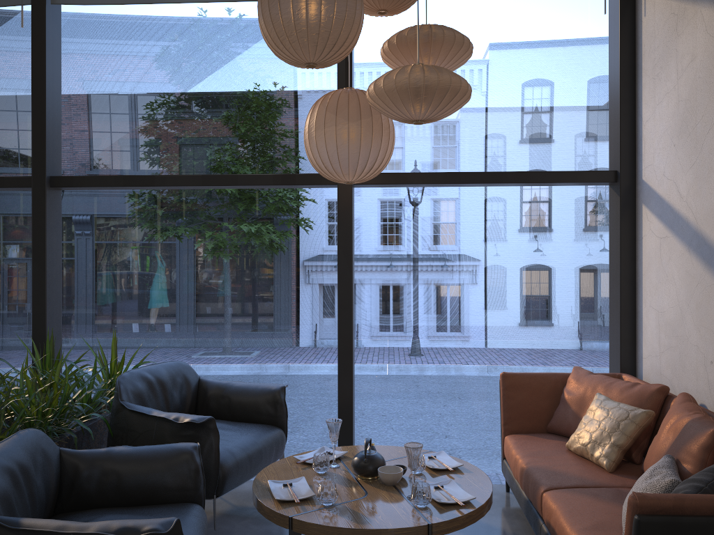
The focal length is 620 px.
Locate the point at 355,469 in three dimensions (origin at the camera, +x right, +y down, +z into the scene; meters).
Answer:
(-0.01, 0.94, 2.87)

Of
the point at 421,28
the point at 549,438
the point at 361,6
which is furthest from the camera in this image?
the point at 549,438

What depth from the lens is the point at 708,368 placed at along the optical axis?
3058mm

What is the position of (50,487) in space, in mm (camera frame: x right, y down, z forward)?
(-1283, 924, 2588)

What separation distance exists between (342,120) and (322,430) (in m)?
2.26

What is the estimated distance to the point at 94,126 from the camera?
14.3 feet

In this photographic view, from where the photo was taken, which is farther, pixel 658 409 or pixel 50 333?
pixel 50 333

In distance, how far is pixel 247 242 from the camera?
4.29 metres

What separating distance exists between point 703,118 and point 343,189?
2.07m

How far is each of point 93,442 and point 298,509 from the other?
1568mm

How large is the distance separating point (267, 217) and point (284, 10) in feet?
6.31

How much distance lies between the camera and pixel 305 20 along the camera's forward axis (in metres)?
2.52

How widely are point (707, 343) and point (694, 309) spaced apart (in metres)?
0.21

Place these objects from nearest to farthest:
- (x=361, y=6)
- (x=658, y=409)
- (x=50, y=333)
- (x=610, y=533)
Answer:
(x=610, y=533) < (x=361, y=6) < (x=658, y=409) < (x=50, y=333)

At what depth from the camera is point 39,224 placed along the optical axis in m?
4.16

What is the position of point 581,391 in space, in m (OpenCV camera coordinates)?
(1.31, 0.72, 3.60)

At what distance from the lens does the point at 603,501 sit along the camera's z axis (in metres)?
2.65

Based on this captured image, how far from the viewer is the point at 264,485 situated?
278 cm

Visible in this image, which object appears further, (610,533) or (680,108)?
(680,108)

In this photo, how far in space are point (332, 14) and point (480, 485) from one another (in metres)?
2.14

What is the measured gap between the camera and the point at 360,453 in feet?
9.53

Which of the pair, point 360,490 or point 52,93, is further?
point 52,93

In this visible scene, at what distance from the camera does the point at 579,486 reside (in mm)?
2873
